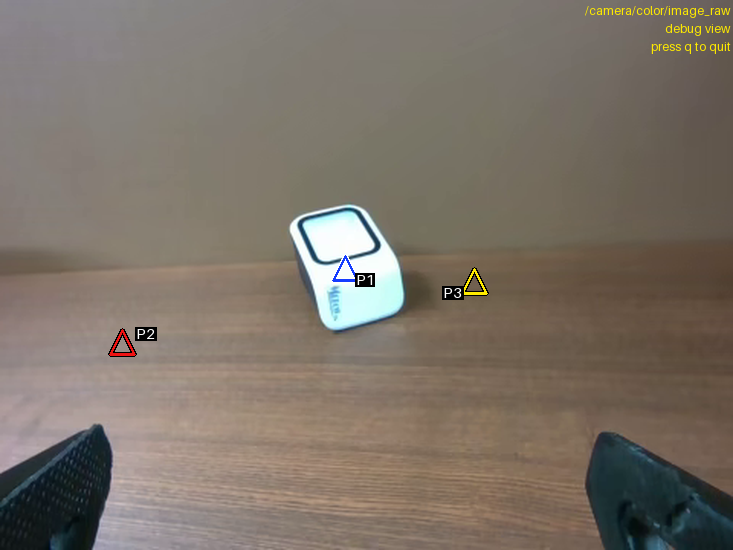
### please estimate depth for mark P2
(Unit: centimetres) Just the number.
52.1

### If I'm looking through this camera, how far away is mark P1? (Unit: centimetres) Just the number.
48.4

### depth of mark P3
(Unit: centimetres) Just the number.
55.5

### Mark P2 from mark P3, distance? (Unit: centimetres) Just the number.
38.8

